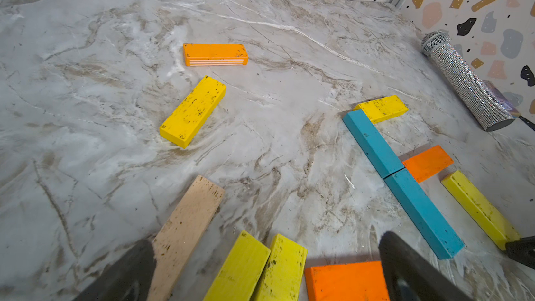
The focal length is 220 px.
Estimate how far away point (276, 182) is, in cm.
22.9
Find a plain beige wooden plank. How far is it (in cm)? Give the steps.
Position in the image: (177, 238)
Edge pixels: (159, 231), (193, 250)
Apparent size = √((193 − 159)² + (250 − 231)²) = 39 px
Actual size ≈ 2.9 cm
Distance = focal length × actual size ÷ apparent size = 220 × 2.9 ÷ 39 = 16.4 cm
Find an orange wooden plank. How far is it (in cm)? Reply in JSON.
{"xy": [433, 160], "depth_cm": 28.8}
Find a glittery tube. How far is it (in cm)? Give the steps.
Position in the image: (491, 113)
Edge pixels: (427, 34), (502, 127)
Apparent size = √((502 − 427)² + (127 − 34)²) = 119 px
Actual size ≈ 21.8 cm
Distance = focal length × actual size ÷ apparent size = 220 × 21.8 ÷ 119 = 40.3 cm
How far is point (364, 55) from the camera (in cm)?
42.3
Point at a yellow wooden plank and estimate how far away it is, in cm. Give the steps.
Position in the image: (233, 285)
Edge pixels: (220, 270), (253, 289)
Apparent size = √((253 − 220)² + (289 − 270)²) = 38 px
Actual size ≈ 2.8 cm
Distance = focal length × actual size ÷ apparent size = 220 × 2.8 ÷ 38 = 16.2 cm
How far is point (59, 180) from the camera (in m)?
0.181
